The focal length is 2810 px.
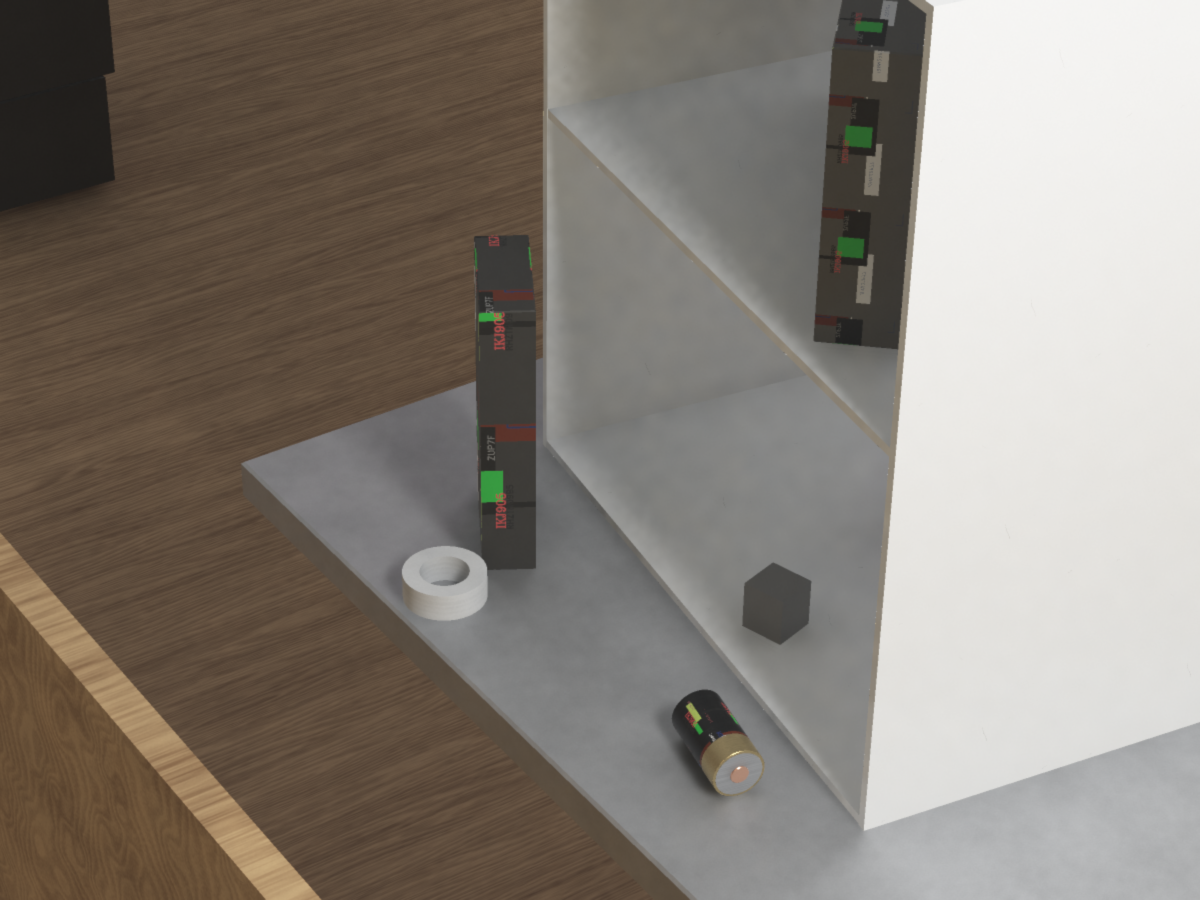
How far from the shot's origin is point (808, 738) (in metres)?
1.672

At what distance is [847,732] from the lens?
167.8cm

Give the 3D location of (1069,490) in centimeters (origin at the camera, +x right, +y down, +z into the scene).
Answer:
(25.8, 2.2, 154.2)

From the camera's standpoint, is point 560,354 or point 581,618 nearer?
point 581,618

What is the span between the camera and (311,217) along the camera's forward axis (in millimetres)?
3436

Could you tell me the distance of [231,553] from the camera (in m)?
2.852

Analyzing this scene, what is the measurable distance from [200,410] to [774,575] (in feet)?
4.706

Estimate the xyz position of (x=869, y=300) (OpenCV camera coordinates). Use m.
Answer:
(0.148, -0.082, 1.541)

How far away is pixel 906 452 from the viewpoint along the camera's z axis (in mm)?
1472

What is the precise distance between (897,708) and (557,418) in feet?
1.442

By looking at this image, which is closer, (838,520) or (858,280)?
(858,280)

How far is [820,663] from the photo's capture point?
173.3 cm

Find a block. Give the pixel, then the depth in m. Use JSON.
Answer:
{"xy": [776, 603], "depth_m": 1.733}

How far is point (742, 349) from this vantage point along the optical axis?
197.1cm

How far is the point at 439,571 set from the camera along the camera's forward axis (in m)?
1.805

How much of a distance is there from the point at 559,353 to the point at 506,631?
0.227m

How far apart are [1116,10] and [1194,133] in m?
0.099

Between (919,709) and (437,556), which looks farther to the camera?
(437,556)
